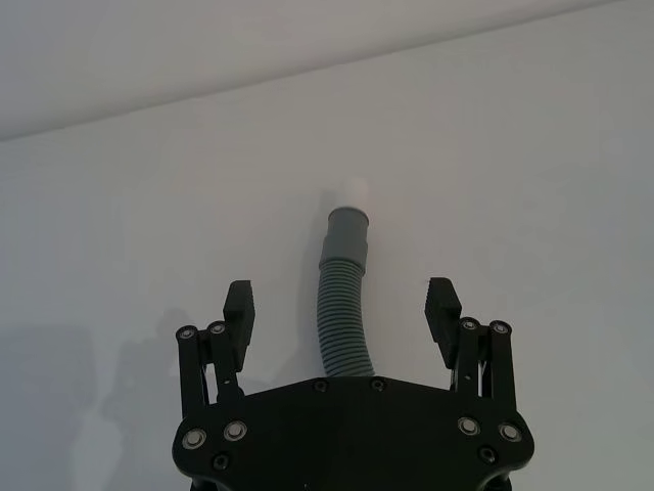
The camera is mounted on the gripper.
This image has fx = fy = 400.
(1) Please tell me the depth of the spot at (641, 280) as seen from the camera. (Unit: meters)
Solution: Depth: 0.239 m.
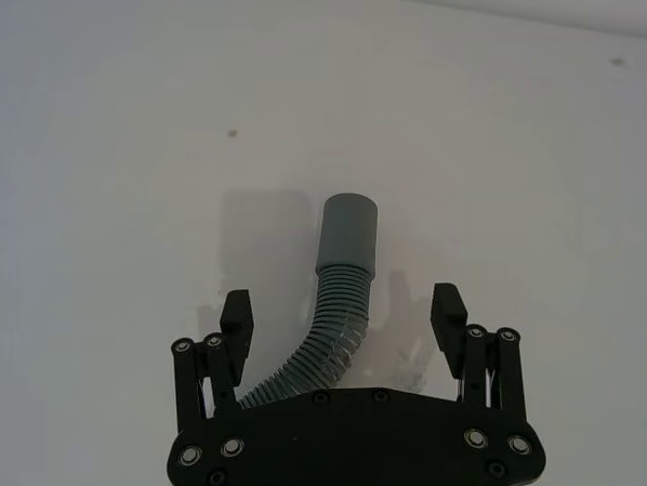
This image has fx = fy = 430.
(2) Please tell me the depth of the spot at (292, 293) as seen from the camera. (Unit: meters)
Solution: Depth: 0.232 m.
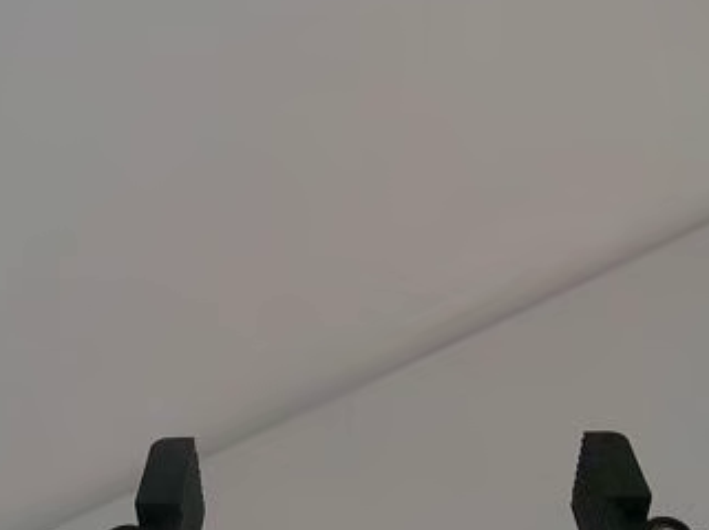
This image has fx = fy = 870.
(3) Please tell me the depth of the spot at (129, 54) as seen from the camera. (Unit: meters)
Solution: Depth: 0.374 m.
